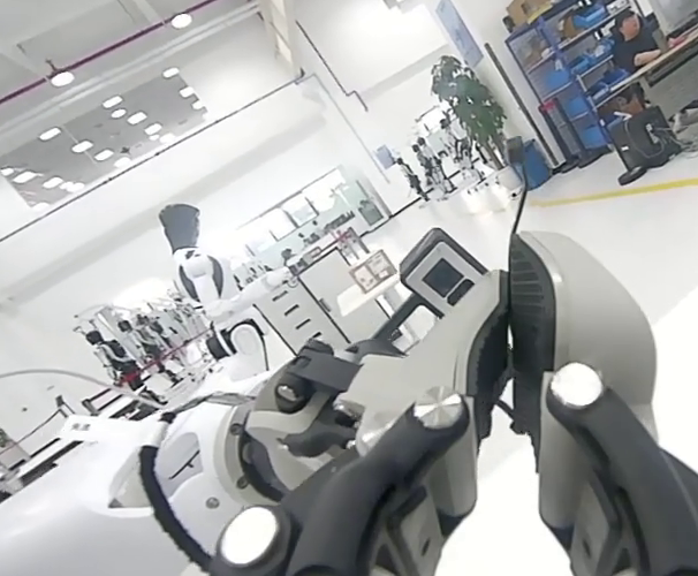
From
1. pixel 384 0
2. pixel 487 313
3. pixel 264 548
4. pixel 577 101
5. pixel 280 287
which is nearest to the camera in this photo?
pixel 264 548

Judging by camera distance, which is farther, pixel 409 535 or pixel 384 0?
pixel 384 0

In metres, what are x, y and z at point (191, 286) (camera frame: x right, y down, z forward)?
(-0.739, -0.020, 3.017)

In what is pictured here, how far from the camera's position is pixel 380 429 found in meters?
0.092

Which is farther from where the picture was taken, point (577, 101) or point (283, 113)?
point (283, 113)

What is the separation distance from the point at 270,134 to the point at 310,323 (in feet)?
14.176

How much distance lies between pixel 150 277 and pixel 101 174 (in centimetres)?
140.0

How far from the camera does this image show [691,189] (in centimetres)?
266.3

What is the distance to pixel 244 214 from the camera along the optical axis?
292.76 inches

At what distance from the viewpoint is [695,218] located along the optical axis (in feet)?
7.703

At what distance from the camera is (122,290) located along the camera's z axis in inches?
298.07

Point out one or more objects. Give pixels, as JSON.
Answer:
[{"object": "black zip tie", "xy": [516, 219]}]

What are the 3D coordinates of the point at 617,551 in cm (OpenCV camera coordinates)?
(4.0, 4.0, 7.0)

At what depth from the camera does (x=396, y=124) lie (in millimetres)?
6839

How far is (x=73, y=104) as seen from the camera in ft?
24.558

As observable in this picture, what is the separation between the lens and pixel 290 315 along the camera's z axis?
3.809 meters

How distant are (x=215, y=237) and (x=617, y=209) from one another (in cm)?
542.9

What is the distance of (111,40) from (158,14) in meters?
0.640
